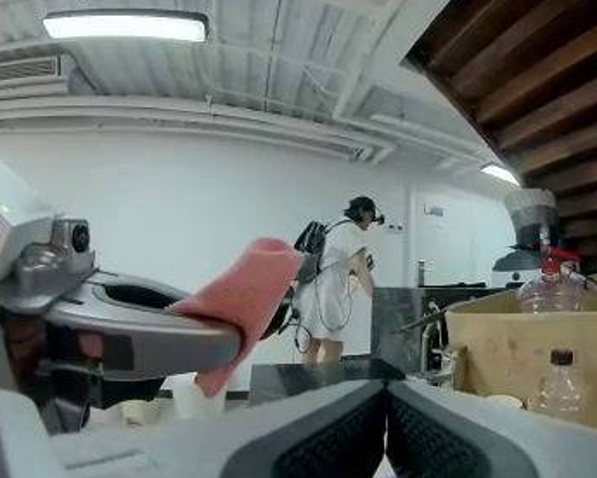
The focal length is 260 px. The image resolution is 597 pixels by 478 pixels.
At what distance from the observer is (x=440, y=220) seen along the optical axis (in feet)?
9.792

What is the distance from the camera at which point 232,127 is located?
257.5 centimetres

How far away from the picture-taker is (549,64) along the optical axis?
3.024ft

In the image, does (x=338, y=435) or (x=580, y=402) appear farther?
(x=580, y=402)

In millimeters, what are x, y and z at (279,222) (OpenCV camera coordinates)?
(-194, -165, 2737)

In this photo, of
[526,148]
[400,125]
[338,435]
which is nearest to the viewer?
[338,435]

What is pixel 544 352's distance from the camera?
27.7cm

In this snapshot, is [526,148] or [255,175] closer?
[526,148]

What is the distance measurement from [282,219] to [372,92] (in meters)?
1.483

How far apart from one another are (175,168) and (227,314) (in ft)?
9.477

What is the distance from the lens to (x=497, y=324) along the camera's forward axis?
15.46 inches

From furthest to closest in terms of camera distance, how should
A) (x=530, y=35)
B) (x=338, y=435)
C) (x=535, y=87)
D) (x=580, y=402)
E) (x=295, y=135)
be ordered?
1. (x=295, y=135)
2. (x=535, y=87)
3. (x=530, y=35)
4. (x=580, y=402)
5. (x=338, y=435)

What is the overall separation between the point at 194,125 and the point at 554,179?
3.282m

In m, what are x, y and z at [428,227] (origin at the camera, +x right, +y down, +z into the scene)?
(1.574, -0.156, 2.950)

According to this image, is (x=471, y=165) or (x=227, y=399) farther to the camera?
(x=471, y=165)

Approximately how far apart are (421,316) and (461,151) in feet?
7.986

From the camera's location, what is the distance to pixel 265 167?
2791 mm

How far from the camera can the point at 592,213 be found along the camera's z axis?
1249 mm

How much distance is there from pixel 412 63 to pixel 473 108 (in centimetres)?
58.8

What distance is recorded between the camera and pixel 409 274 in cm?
281.6

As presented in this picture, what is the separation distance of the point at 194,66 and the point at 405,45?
184.0 centimetres

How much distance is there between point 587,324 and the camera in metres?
0.205

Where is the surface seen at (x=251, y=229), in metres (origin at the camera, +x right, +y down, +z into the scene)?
(-0.460, -0.094, 2.693)
